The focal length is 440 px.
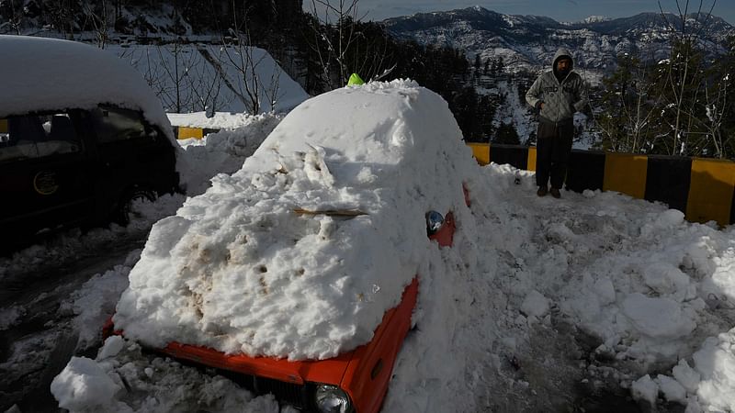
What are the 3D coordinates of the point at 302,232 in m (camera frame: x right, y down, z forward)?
(-0.37, 0.15, 2.47)

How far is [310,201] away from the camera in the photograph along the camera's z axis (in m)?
2.67

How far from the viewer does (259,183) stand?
9.86ft

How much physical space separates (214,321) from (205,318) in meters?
0.05

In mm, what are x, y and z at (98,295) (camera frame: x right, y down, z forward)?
(-2361, 787, 3842)

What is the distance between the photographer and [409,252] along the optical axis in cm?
259

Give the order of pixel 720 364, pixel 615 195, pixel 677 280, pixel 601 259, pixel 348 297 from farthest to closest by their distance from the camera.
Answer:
pixel 615 195, pixel 601 259, pixel 677 280, pixel 720 364, pixel 348 297

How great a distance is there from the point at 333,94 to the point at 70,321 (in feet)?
9.71

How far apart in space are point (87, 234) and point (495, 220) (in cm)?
456

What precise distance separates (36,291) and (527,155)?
6131 mm

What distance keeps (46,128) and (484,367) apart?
15.5 feet

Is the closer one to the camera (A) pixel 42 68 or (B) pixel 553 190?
(A) pixel 42 68

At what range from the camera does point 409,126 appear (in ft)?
11.7

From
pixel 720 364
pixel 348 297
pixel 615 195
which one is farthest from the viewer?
pixel 615 195

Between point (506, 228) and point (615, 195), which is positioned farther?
point (615, 195)

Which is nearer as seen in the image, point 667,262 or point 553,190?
point 667,262

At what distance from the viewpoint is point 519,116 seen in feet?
213

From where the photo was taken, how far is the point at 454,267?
3256 millimetres

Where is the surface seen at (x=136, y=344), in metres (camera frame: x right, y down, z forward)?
(-1.18, 0.71, 2.24)

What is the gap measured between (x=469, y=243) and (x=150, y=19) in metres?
48.4

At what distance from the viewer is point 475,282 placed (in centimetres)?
355

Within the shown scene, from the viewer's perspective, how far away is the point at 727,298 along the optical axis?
134 inches

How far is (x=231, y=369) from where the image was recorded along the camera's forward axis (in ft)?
6.68
